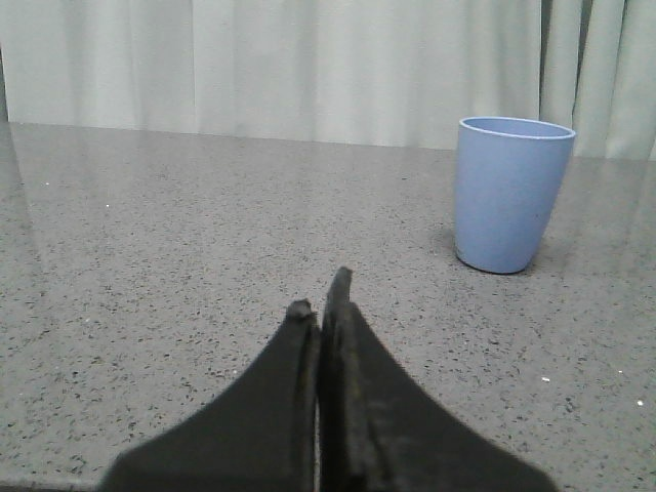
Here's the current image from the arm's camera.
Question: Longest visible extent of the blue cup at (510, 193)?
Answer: approx. 12.2 cm

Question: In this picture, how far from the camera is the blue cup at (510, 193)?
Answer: approx. 34.0 cm

